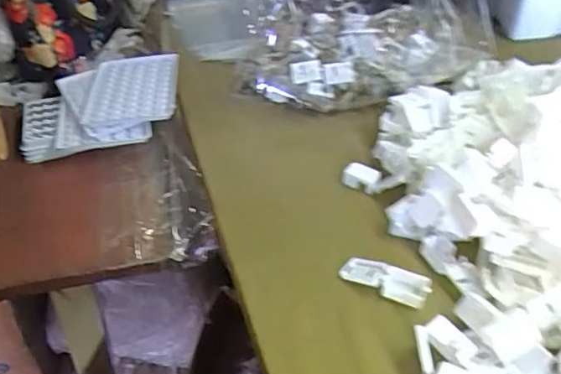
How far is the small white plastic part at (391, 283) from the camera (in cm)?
36.2
